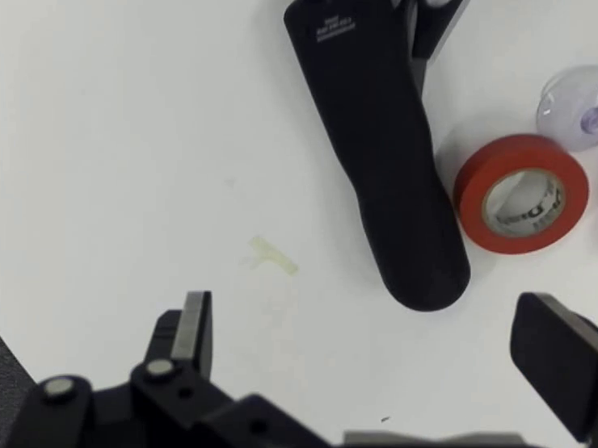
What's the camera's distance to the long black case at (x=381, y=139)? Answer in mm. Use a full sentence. The range from the camera to the long black case at (x=381, y=139) is 285 mm.
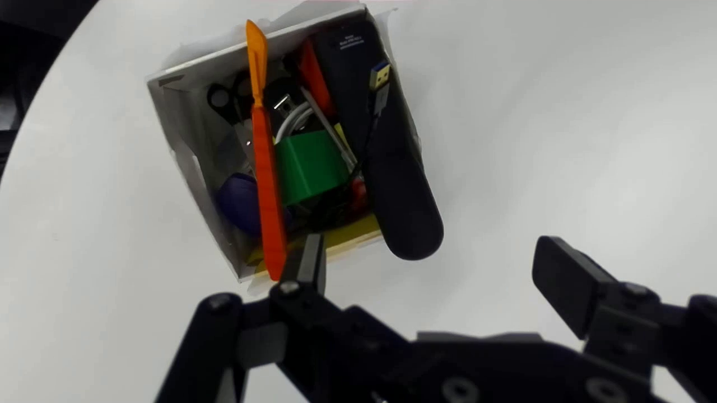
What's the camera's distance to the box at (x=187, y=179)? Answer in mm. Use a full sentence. The range from the camera to the box at (x=187, y=179) is 306 mm.
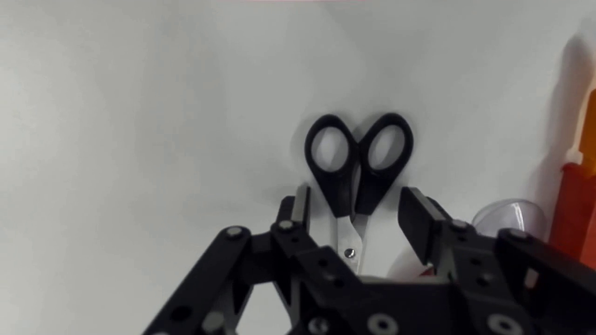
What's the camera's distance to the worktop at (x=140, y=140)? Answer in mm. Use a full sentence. The range from the camera to the worktop at (x=140, y=140) is 147 mm.
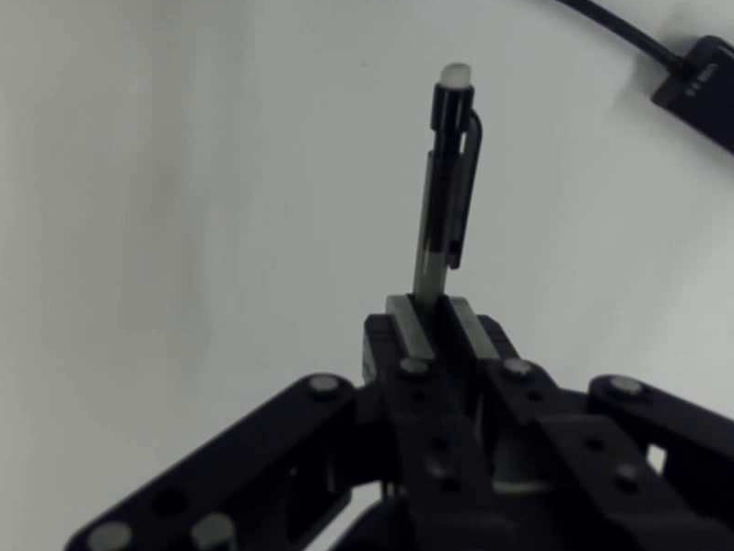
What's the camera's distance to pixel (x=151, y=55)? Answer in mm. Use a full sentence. The range from the camera to pixel (x=151, y=55) is 240 mm.
